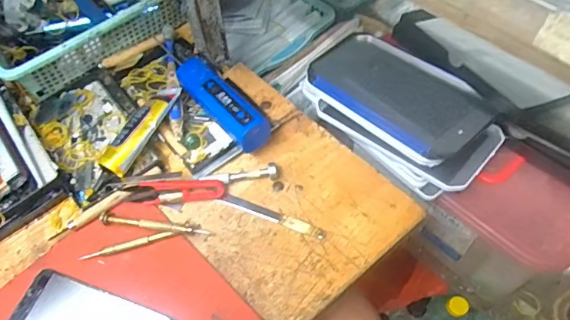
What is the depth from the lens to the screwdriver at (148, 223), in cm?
44.0
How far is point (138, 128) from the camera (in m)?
0.474
